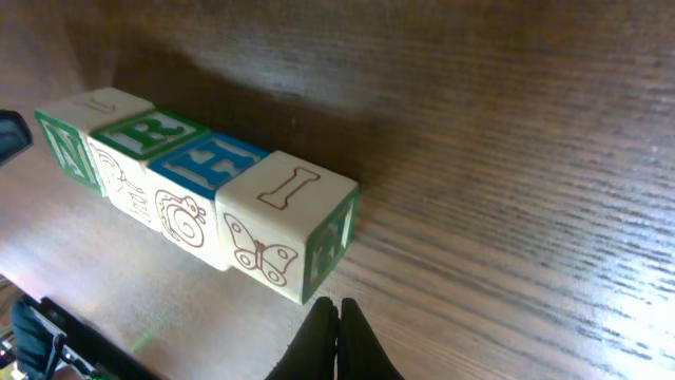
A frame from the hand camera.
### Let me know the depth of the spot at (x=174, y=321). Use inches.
10.1

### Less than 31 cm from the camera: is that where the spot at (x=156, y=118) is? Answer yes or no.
yes

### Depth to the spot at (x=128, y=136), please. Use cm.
11.5

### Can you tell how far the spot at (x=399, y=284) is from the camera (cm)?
11.7

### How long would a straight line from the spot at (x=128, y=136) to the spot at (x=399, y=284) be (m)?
0.105

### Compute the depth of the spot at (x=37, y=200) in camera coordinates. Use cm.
28.6

